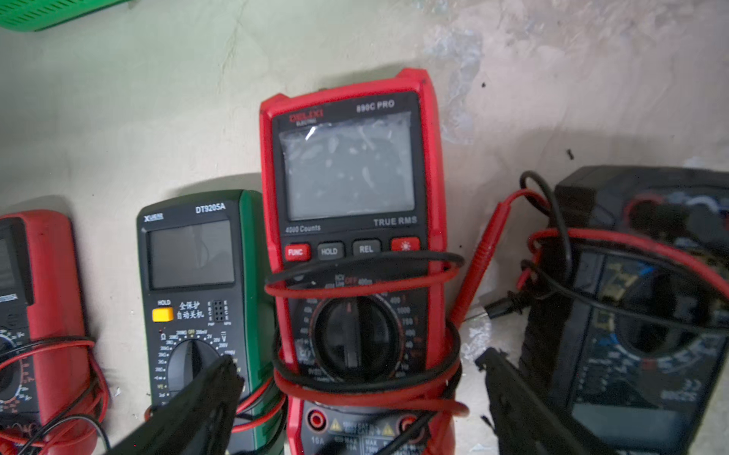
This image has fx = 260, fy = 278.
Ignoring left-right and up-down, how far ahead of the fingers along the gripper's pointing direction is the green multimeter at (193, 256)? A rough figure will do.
7 centimetres from the fingertips.

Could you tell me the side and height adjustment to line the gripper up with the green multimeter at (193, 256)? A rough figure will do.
Jog 10 centimetres left and 0 centimetres up.

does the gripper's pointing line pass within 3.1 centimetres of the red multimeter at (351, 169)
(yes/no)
no

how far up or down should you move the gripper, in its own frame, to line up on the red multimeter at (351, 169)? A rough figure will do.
The gripper should go 6 centimetres up.

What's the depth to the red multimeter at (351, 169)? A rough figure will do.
I'd say 11 centimetres.

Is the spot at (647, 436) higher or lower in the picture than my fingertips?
The spot at (647, 436) is lower in the picture.

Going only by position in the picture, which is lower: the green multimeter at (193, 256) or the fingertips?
In the picture, the fingertips appear lower than the green multimeter at (193, 256).

